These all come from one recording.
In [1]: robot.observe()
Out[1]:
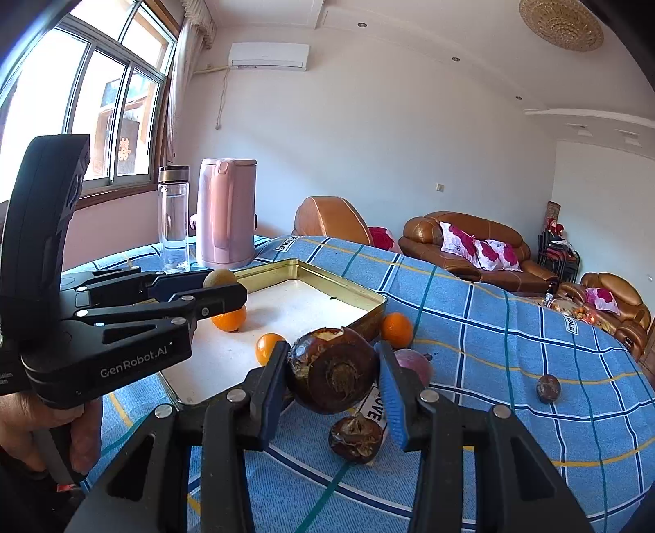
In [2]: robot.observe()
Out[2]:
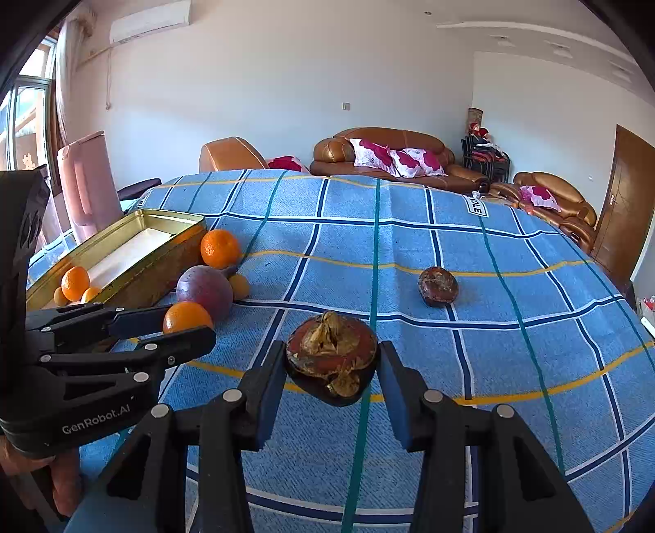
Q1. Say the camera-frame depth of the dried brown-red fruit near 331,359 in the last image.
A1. 0.10 m

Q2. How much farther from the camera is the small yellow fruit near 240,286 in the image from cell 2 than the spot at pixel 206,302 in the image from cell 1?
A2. 0.09 m

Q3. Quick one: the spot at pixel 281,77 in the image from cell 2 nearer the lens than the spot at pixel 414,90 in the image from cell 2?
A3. Yep

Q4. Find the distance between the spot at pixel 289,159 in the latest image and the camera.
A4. 1.96 m

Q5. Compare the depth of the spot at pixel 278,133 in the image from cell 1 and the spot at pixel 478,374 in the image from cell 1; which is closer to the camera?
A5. The spot at pixel 478,374 in the image from cell 1

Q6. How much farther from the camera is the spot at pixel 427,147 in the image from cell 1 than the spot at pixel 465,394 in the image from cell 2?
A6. 2.29 m

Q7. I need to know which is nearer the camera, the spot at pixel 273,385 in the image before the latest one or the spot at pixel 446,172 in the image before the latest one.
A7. The spot at pixel 273,385 in the image before the latest one

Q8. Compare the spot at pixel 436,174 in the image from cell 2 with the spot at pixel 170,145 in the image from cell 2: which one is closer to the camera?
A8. The spot at pixel 170,145 in the image from cell 2

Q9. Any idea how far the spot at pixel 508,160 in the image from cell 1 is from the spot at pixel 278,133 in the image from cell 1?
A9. 3.11 m

